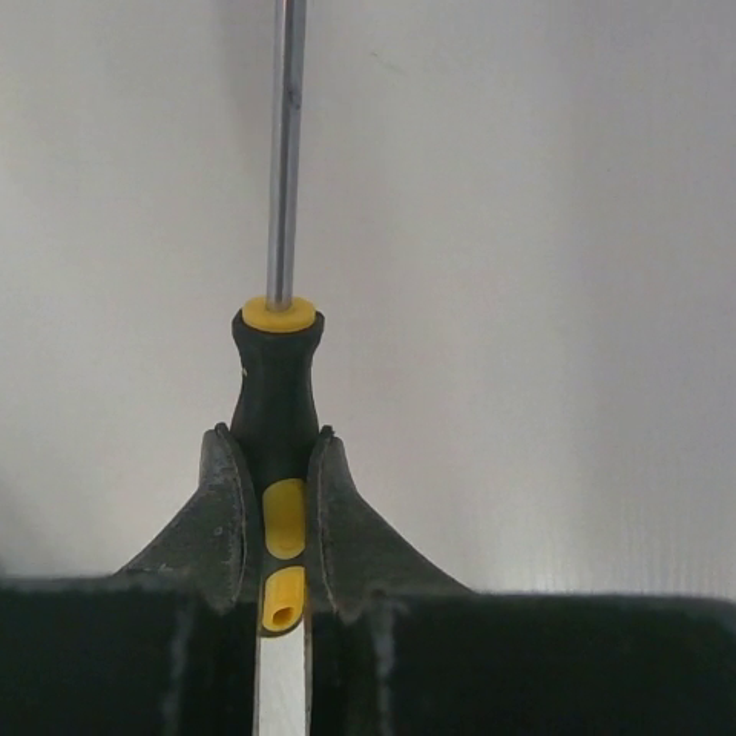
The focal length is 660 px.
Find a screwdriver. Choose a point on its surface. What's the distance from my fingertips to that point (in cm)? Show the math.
Where the fingertips would meet: at (286, 443), depth ≈ 14.9 cm
Screwdriver: at (276, 321), depth ≈ 11.9 cm
Forward = object depth - fingertip depth = 11.9 - 14.9 = -3.0 cm
Right of the fingertips ≈ -0.1 cm
Down from the fingertips ≈ -2.5 cm
Straight-line distance = √(forward² + right² + down²) = √((-3.0)² + (-0.1)² + (-2.5)²) = 3.9 cm
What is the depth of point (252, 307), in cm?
12.3
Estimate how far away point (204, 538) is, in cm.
8.6
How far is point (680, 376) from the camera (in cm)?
22.9
